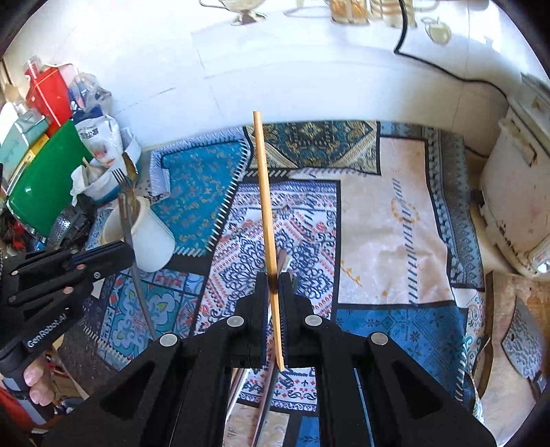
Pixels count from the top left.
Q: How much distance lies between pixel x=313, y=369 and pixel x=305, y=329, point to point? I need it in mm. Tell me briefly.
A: Looks like 170 millimeters.
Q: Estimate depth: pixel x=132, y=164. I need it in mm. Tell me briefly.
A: Looks like 240 millimeters.
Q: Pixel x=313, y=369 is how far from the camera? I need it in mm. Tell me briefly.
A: 192 millimeters.
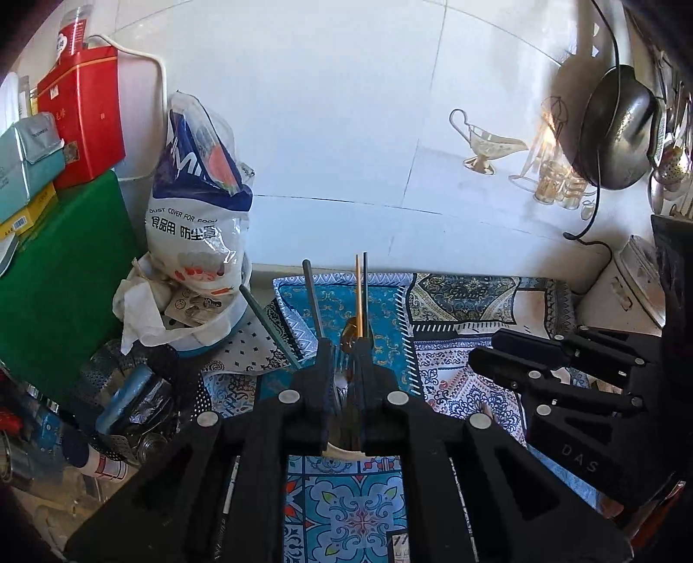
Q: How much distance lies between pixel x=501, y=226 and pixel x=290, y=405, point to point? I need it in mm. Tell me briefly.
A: Looks like 430 millimeters.
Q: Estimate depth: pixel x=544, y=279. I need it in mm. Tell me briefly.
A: Looks like 465 millimeters.
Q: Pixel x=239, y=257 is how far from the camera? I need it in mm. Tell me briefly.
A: 296 millimeters.
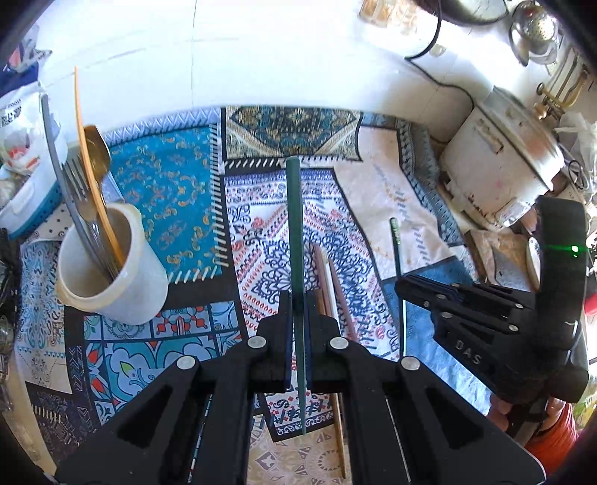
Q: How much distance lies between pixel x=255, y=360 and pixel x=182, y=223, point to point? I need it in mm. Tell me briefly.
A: Looks like 225 millimeters.
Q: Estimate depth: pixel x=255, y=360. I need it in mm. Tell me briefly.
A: Looks like 73 millimeters.
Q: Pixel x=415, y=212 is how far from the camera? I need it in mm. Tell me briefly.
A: 350 millimeters.
